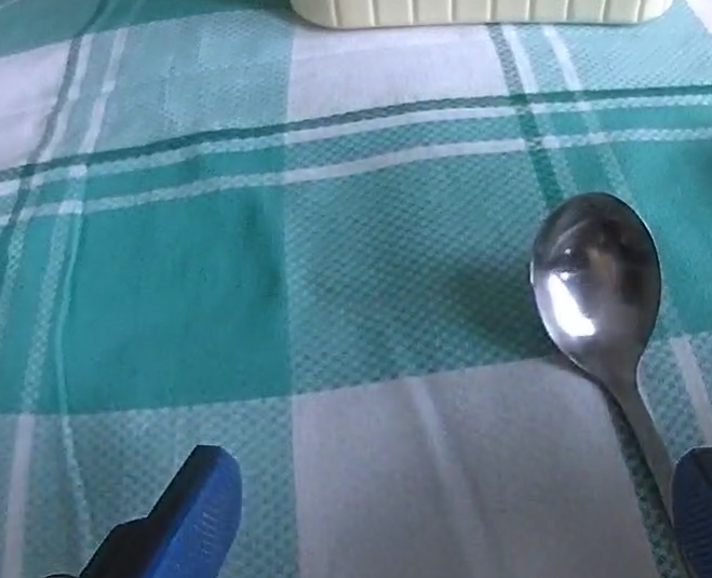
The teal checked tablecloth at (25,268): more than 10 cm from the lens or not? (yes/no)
yes
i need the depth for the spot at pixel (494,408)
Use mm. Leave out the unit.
154
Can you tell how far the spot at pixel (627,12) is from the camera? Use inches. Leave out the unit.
9.1
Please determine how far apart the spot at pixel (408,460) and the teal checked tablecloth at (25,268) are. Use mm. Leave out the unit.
136
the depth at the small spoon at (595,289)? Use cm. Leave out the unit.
15.4
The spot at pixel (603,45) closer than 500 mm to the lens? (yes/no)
yes
